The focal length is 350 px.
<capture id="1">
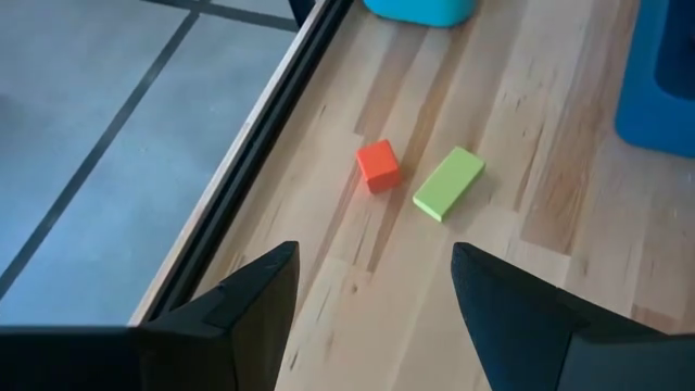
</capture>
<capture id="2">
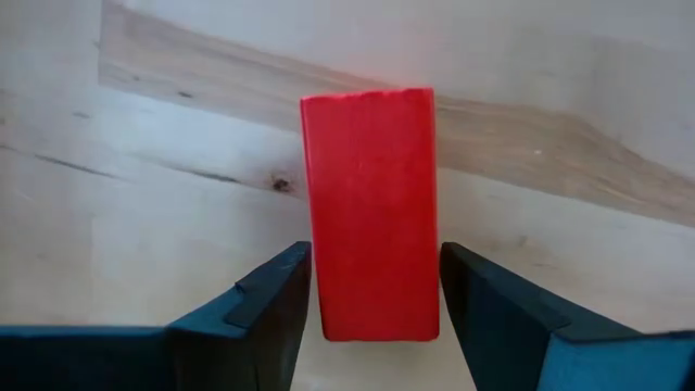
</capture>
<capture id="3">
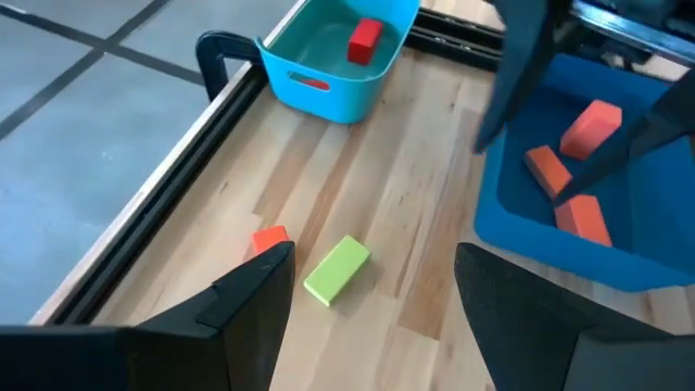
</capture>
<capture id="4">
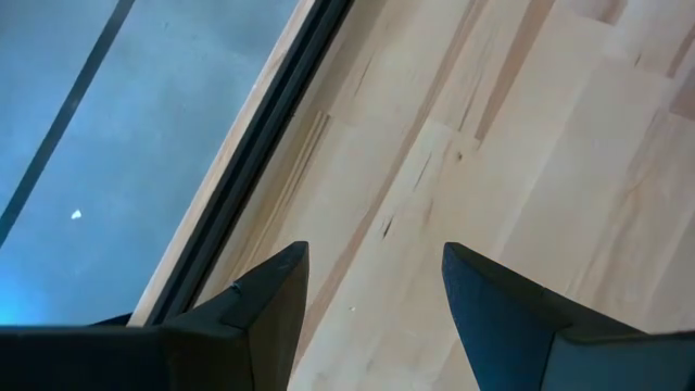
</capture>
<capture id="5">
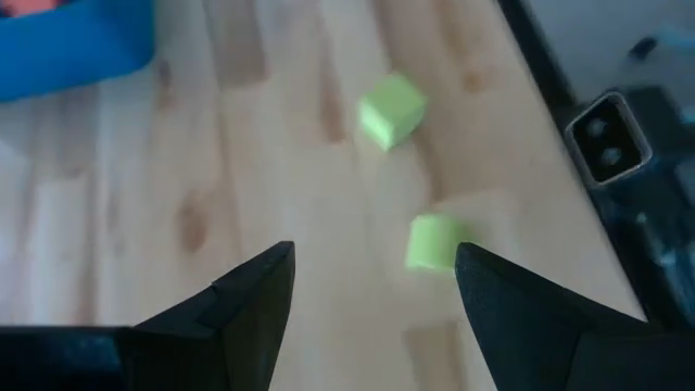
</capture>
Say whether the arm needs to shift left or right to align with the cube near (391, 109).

right

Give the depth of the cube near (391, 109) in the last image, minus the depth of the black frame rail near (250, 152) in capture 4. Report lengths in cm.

-5.5

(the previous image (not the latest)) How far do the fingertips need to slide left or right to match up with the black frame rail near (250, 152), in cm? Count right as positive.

-8.7

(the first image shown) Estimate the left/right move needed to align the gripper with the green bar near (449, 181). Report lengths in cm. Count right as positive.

7.0

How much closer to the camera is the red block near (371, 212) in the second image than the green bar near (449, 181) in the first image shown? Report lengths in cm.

20.3

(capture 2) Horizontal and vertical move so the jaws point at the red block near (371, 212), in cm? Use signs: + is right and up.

[-0.5, 2.4]

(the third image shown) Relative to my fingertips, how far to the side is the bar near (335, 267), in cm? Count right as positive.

-2.4

